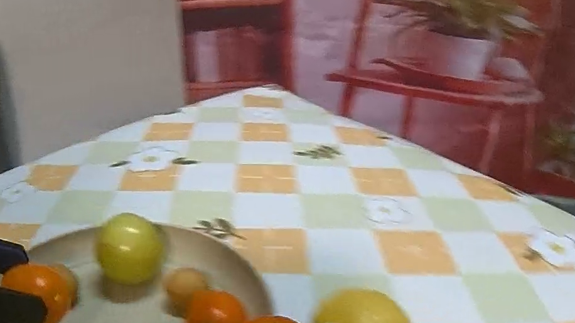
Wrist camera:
(1) How wide do my fingers need to spread to hold the green apple (m)?
Solution: 0.043 m
